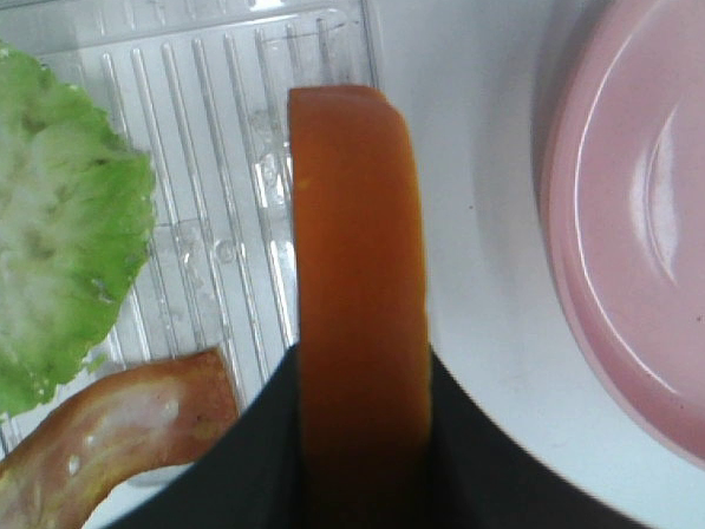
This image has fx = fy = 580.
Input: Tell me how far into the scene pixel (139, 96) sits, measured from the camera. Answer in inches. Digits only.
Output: 8
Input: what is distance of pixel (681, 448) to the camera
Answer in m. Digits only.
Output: 0.20
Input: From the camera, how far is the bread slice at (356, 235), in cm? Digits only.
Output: 8
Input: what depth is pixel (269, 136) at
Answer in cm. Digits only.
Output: 21
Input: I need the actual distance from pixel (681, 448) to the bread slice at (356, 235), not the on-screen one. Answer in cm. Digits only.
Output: 18
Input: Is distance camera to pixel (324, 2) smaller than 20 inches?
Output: Yes
